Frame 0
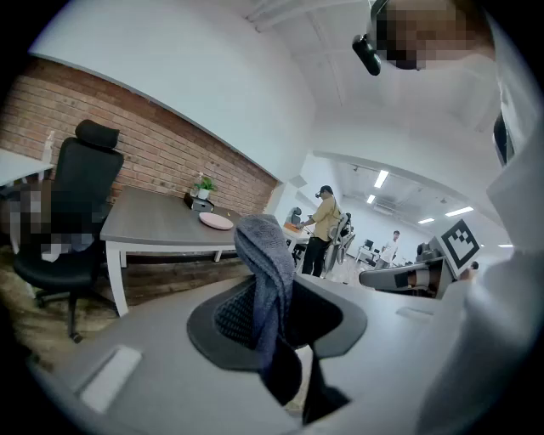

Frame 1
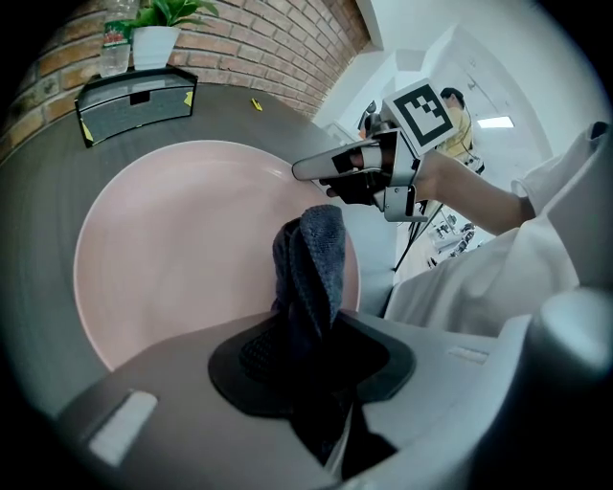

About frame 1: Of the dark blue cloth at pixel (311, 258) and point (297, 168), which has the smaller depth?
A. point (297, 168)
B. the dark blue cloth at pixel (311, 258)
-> B.
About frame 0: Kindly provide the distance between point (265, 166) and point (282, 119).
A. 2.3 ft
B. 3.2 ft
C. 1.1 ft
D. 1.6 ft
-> A.
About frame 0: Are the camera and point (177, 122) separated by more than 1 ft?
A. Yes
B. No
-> A.
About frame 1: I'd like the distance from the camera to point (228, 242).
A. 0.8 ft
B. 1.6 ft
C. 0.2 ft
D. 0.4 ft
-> D.
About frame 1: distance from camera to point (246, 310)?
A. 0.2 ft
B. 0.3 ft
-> B.
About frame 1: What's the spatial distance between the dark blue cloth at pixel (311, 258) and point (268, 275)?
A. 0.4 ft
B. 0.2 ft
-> B.
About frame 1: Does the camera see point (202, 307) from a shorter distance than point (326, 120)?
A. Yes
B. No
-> A.
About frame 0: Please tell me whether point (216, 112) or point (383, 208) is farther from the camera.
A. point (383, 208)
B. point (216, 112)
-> A.
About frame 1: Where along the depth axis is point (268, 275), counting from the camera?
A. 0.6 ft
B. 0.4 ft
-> B.
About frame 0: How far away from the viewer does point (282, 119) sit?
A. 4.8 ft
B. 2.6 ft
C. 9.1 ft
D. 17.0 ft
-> A.
